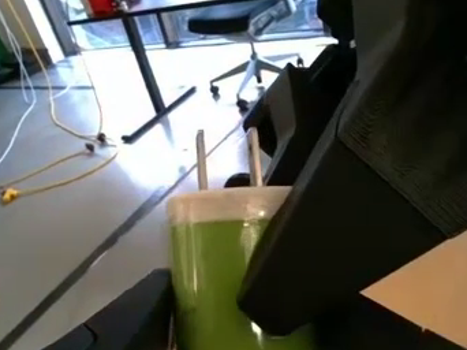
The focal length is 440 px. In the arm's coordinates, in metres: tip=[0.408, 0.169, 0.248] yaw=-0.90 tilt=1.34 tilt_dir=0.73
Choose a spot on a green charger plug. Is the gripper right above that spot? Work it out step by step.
Green charger plug: at (213, 283)
Spot straight below the gripper: (237, 289)
Offset right in the image: about -0.003 m
Offset up in the image: about -0.013 m
Image right, in the arm's axes = (cos(yaw), sin(yaw)) = (cos(-0.90), sin(-0.90)) = (0.622, -0.783)
Image up, in the arm's axes = (-sin(yaw), cos(yaw)) = (0.783, 0.622)
Move = offset right * image right + offset up * image up = -0.003 * (0.622, -0.783) + (-0.013) * (0.783, 0.622) = (-0.012, -0.006) m
New position = tip + move = (0.408, 0.169) + (-0.012, -0.006) = (0.396, 0.163) m
Distance to move = sqrt((-0.012)^2 + (-0.006)^2) = 0.013 m
Lined up (within 0.02 m)? 0.013 < 0.02, so yes
